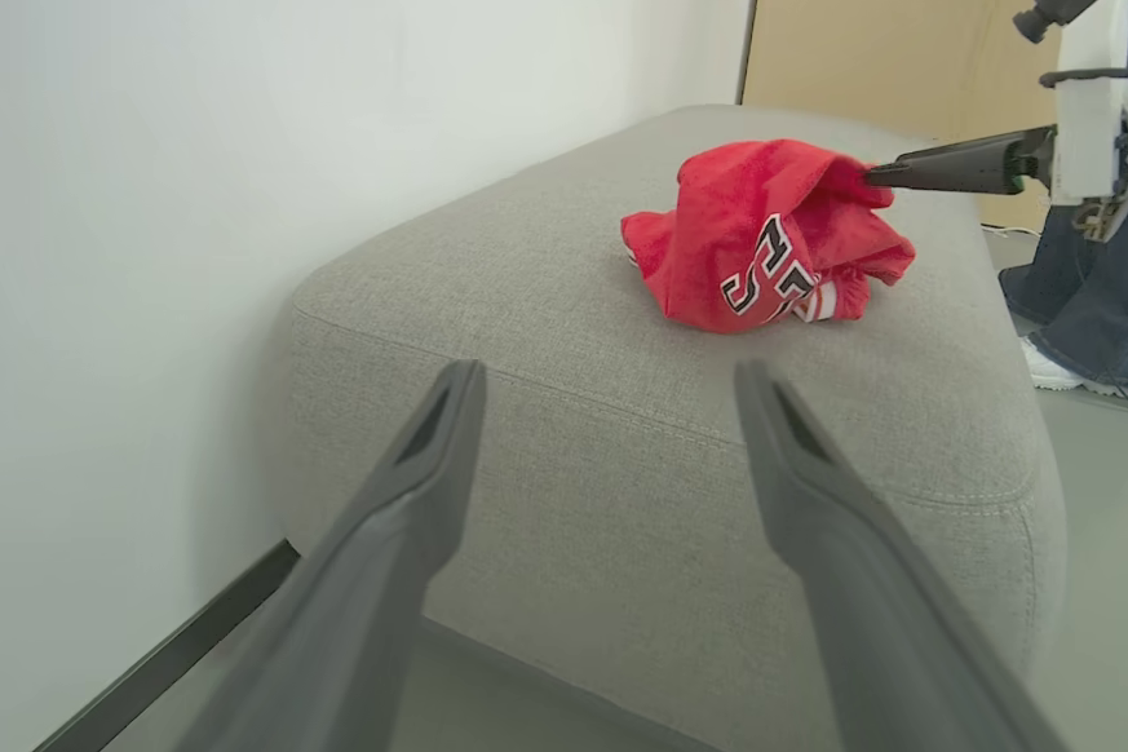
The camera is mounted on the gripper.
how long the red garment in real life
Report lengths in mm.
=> About 153mm.
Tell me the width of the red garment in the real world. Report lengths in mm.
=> About 96mm.
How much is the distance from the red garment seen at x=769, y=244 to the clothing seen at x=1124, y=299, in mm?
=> About 892mm.
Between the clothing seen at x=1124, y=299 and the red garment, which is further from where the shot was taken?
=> The clothing.
